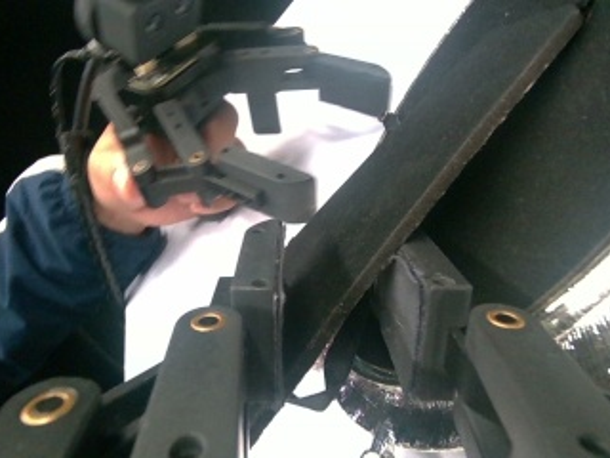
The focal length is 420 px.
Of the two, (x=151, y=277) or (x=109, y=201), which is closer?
(x=109, y=201)

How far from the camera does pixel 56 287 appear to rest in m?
0.304

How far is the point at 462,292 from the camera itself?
7.3cm

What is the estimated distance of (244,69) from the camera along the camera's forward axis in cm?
22.8

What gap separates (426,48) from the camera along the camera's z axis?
226 mm

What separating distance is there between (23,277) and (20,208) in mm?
50

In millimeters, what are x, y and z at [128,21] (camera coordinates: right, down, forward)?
(-82, -96, 189)

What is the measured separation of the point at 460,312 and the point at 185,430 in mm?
49

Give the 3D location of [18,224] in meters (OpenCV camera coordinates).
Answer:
(-0.209, -0.003, 0.294)

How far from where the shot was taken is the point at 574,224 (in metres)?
0.090

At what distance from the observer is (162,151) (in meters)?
0.217

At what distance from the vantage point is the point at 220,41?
0.228 meters

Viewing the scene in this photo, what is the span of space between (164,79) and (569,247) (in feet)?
0.630

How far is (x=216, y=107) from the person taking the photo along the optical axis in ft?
0.757

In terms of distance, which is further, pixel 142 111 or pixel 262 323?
pixel 142 111

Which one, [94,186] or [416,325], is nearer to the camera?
[416,325]

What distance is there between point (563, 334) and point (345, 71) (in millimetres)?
178

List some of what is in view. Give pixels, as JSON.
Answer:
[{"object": "flat black strap", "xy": [424, 180]}]
